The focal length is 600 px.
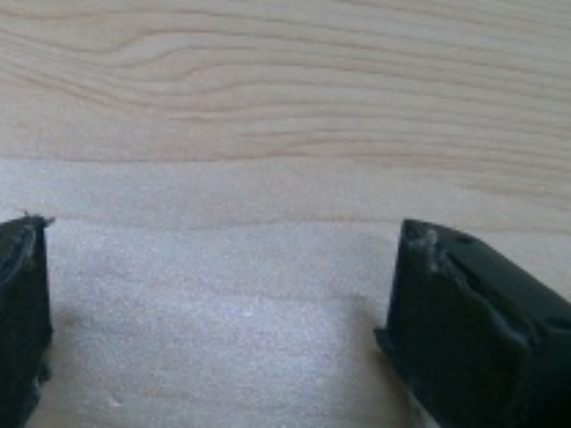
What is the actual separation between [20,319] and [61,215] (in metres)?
0.041

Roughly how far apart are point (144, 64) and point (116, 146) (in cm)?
2.4

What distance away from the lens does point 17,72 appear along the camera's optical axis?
0.418 ft

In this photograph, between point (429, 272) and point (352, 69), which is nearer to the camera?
point (429, 272)

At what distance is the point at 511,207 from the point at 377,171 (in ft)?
0.089

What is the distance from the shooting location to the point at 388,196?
0.126 m

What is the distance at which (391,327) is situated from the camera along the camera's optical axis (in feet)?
0.349

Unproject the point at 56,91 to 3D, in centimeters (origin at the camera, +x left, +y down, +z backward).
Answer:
(5.0, -2.7, -12.6)

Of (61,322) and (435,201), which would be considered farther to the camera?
(435,201)

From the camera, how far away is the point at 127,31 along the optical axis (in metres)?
0.139

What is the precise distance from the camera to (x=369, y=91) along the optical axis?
0.140 meters

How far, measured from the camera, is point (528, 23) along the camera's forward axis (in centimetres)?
16.0

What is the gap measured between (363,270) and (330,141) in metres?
0.030

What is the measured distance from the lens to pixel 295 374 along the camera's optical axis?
10.3 cm

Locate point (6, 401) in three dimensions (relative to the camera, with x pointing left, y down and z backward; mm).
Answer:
(34, 23, -67)

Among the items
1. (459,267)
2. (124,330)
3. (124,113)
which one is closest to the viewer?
(459,267)

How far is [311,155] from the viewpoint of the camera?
128 mm

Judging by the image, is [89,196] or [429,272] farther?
[89,196]

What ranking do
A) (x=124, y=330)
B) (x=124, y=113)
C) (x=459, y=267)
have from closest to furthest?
(x=459, y=267) → (x=124, y=330) → (x=124, y=113)

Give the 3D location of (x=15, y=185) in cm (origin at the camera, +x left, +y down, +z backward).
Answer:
(5.4, -0.6, -11.2)

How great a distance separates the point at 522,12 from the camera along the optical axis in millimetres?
161

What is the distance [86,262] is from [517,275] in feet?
0.231
